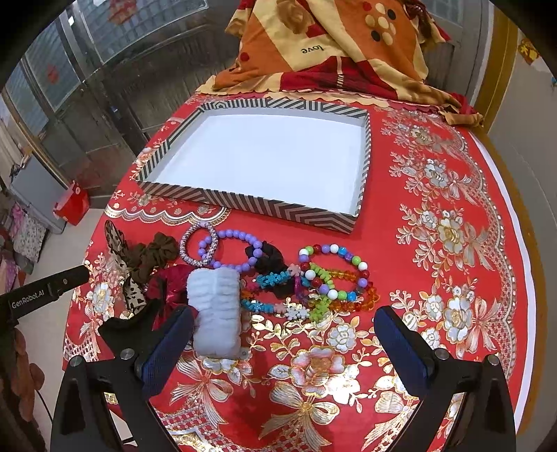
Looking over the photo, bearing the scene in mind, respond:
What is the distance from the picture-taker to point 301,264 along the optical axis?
7.86 inches

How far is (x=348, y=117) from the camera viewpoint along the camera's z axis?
305 millimetres

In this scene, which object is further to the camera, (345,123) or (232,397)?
(345,123)

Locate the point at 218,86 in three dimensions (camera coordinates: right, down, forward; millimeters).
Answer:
(-168, -429, 438)

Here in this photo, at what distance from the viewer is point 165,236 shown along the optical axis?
0.776 ft

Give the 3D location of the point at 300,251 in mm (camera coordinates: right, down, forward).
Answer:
(19, 5, 212)

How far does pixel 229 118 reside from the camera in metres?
0.364

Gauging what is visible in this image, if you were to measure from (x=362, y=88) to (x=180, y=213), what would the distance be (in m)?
0.463

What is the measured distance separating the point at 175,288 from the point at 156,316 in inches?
1.40

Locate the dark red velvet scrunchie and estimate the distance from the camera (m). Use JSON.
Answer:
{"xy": [170, 281], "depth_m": 0.203}

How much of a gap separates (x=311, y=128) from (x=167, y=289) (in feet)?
1.039

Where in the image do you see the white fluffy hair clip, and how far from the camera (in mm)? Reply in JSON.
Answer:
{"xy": [215, 309], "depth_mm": 173}

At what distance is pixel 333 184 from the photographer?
0.849 ft

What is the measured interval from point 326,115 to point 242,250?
0.274 metres

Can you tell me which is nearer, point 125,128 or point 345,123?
point 345,123

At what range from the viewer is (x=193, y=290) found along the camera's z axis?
0.179 metres

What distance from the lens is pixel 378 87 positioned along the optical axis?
14.23 inches

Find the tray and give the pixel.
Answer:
[362,167]

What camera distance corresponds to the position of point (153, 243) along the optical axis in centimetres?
23.7
